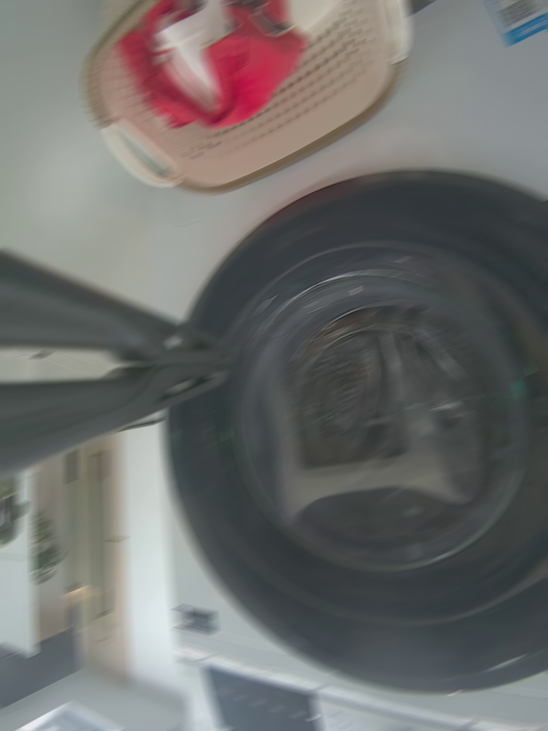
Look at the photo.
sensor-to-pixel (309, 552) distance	38.9 centimeters
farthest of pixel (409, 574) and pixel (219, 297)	Pixel (219, 297)
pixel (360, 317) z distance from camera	42.5 centimeters
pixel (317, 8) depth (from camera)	36.9 centimeters
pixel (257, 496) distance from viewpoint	43.4 centimeters
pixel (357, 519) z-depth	39.2 centimeters
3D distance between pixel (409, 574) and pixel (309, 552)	9.8 centimeters
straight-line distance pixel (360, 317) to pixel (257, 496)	23.7 centimeters
